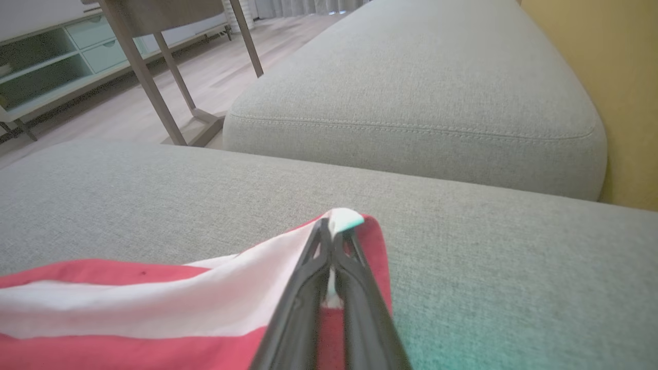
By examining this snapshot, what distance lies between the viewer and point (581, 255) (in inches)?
4.81

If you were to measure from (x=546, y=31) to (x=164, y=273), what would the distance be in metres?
0.870

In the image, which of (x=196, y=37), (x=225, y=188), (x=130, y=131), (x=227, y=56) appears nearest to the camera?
(x=225, y=188)

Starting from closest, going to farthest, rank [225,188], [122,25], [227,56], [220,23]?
[225,188], [122,25], [227,56], [220,23]

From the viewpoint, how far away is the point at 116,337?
10.0cm

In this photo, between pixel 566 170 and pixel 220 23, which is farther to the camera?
pixel 220 23

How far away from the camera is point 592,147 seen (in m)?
0.272

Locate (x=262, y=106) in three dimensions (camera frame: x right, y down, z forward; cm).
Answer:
(-10.5, -15.6, 39.6)

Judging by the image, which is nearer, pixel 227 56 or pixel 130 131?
pixel 130 131

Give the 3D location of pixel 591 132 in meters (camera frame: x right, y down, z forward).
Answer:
(0.299, -0.084, 0.274)

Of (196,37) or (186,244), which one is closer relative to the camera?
(186,244)

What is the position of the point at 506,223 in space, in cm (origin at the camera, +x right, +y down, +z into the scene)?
(10.2, 1.1, 14.4)

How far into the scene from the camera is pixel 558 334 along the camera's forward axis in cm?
9.6

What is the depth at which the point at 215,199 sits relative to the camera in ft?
0.627

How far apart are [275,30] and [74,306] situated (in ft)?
10.758

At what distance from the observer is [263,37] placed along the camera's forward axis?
2509 millimetres

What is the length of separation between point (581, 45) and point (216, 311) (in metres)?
0.636

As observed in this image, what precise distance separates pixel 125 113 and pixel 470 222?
1958mm

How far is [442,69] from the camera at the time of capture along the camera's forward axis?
0.350 m

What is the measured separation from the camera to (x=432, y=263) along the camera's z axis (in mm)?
127

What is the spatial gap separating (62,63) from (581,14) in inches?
100.16

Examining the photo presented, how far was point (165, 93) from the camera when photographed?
1.650 metres

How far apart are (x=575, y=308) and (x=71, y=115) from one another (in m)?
2.479
